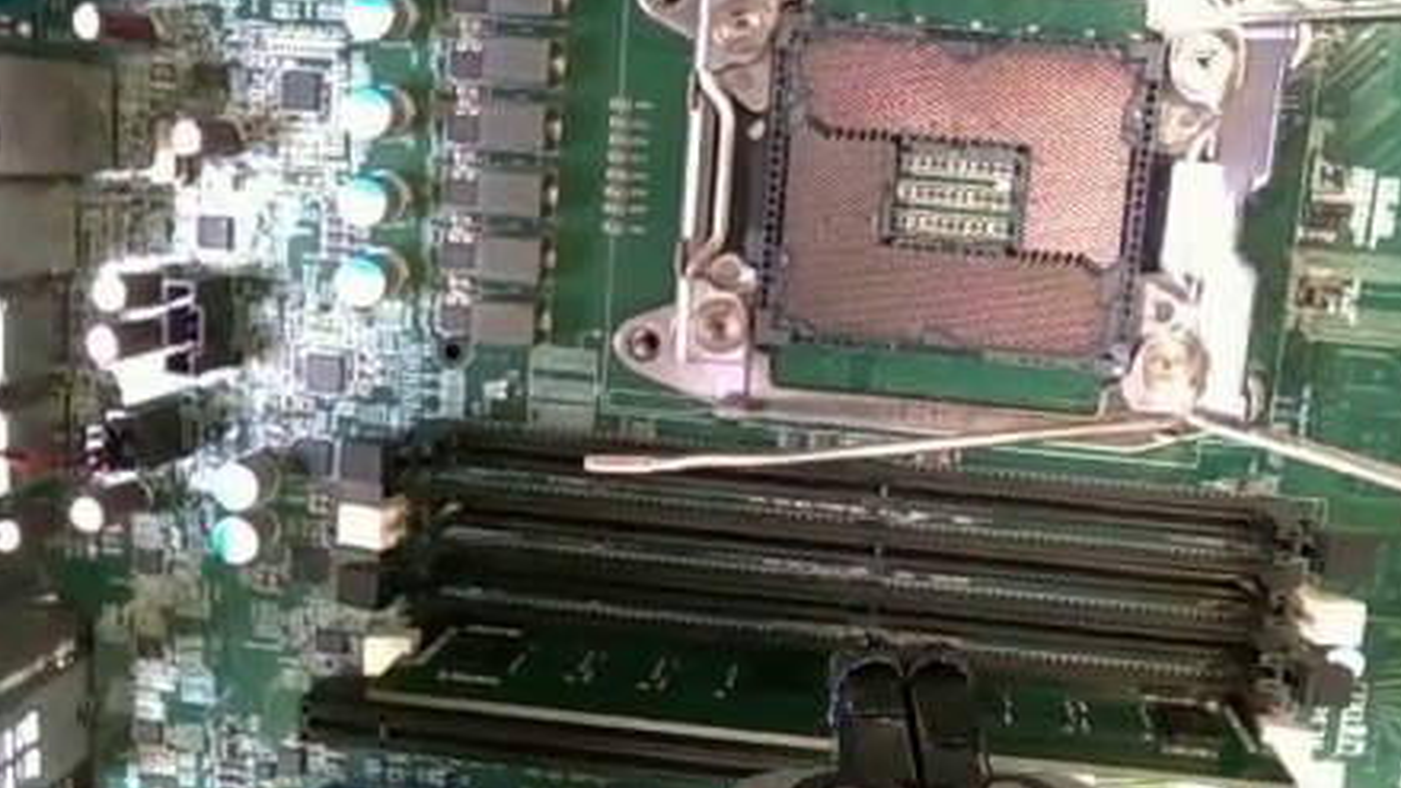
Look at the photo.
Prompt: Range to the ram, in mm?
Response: It's roughly 195 mm from the lens.

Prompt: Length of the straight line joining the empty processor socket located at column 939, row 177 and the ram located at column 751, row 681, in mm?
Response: That's roughly 84 mm.

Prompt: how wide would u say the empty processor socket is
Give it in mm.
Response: Probably around 57 mm.

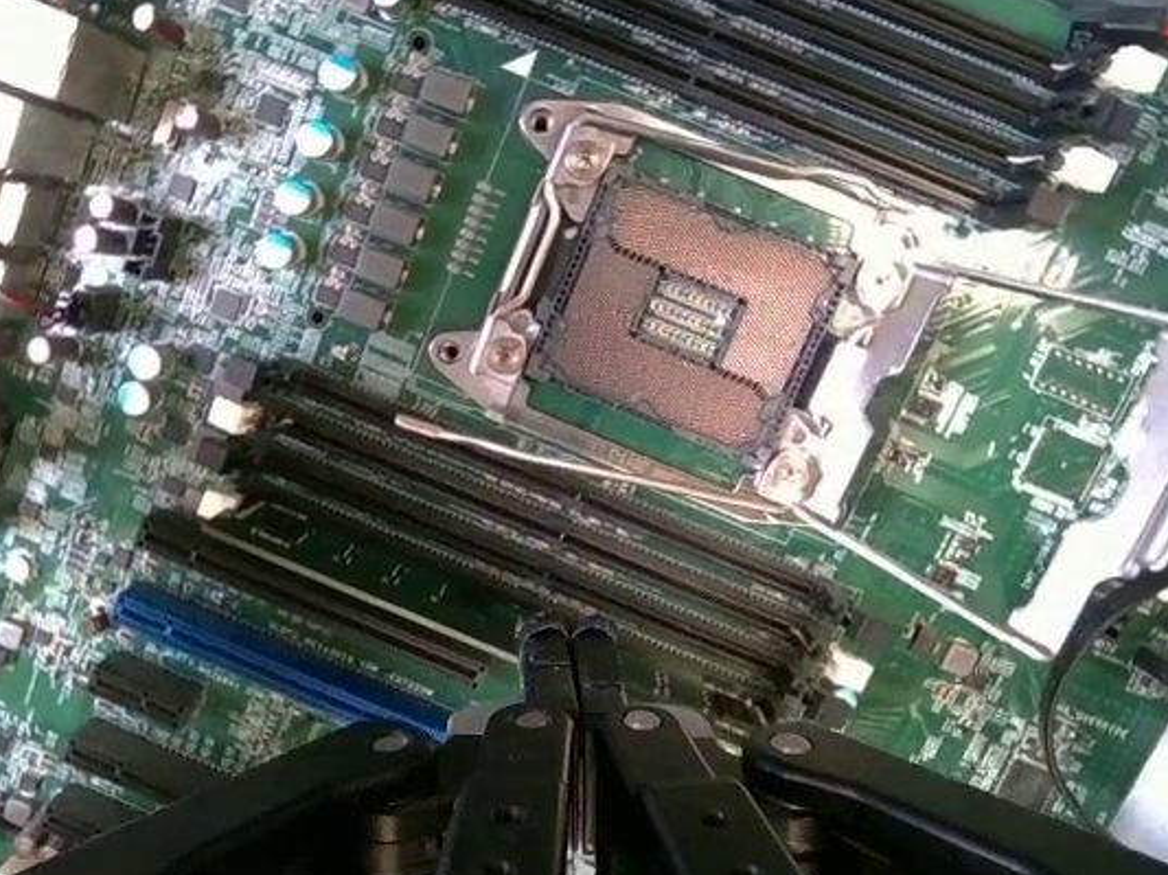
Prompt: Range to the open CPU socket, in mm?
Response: It's roughly 195 mm from the lens.

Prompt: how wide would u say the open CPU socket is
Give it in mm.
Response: Probably around 61 mm.

